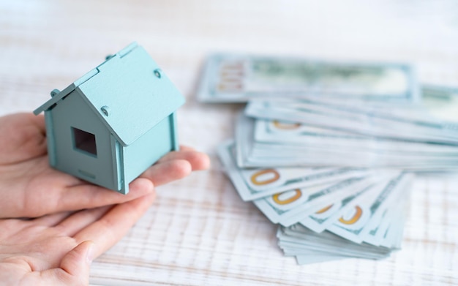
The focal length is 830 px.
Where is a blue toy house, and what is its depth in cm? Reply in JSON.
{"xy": [113, 121], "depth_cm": 42.6}
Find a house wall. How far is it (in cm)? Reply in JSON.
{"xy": [74, 156], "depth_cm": 45.8}
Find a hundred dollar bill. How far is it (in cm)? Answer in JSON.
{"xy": [303, 80], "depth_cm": 59.3}
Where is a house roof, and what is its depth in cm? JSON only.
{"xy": [126, 93], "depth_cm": 43.7}
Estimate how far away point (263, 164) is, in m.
0.509
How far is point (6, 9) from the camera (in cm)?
67.5
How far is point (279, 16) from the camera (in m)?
0.690
